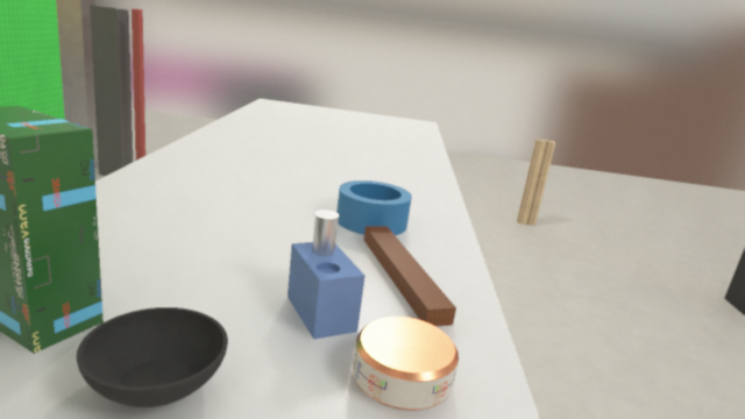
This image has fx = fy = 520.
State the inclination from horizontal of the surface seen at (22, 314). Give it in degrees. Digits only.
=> 90
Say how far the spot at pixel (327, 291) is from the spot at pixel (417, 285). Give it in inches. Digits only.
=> 5
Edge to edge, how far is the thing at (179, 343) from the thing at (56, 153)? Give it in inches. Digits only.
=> 2
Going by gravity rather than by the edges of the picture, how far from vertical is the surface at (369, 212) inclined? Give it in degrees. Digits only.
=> 0
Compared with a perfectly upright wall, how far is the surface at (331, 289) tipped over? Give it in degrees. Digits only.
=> 0
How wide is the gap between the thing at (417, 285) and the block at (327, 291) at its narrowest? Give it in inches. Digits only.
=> 3
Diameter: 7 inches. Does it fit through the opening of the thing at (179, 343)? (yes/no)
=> no
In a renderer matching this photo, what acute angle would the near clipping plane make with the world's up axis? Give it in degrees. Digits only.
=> 20
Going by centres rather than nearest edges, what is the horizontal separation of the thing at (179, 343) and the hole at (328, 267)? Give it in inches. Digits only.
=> 6
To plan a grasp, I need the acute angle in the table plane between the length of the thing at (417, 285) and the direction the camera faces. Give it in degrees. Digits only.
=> 20
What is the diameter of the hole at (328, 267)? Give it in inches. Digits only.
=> 1
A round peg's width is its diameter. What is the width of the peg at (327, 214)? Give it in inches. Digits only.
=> 1
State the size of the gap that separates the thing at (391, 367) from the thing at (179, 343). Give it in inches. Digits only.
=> 4
